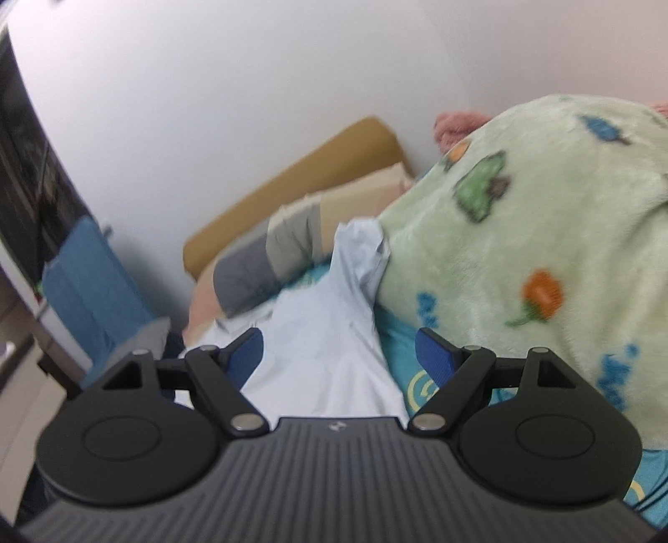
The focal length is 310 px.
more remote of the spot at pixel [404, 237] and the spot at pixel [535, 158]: spot at pixel [404, 237]
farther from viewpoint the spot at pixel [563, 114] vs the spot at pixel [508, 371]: spot at pixel [563, 114]
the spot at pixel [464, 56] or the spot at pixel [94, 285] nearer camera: spot at pixel [464, 56]
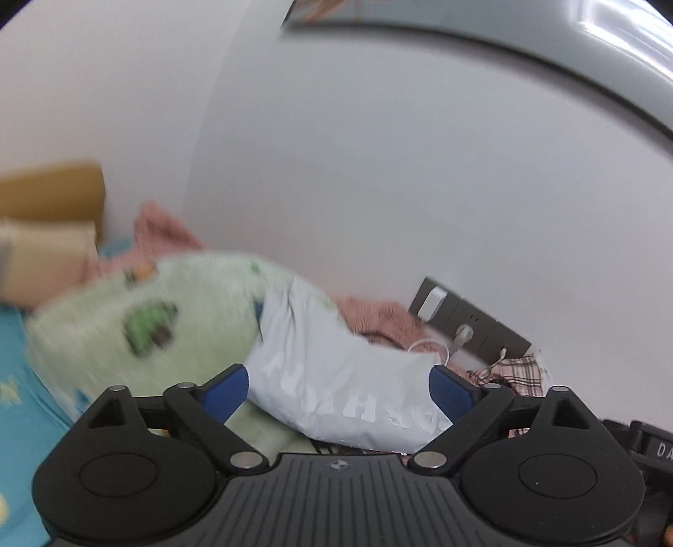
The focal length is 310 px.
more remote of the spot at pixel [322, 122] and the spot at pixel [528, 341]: spot at pixel [322, 122]
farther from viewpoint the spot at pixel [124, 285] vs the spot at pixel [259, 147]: spot at pixel [259, 147]
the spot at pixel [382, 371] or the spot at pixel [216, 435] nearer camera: spot at pixel [216, 435]
